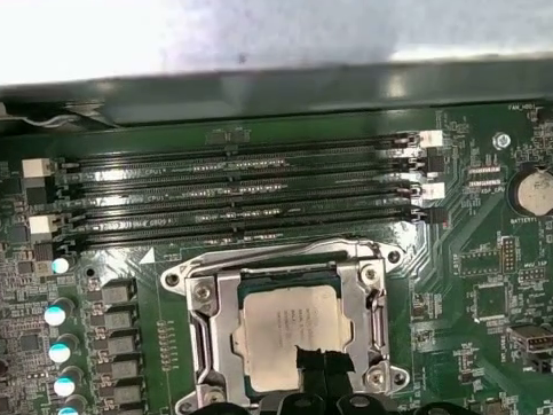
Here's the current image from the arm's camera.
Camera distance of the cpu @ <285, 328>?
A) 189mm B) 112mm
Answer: A
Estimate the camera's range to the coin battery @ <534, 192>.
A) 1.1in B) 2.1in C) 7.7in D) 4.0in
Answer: C
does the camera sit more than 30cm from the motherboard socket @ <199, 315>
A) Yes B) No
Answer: B
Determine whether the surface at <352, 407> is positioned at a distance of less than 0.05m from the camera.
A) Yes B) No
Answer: B
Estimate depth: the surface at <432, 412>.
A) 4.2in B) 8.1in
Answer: A
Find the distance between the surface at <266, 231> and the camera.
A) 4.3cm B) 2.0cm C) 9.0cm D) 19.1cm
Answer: D
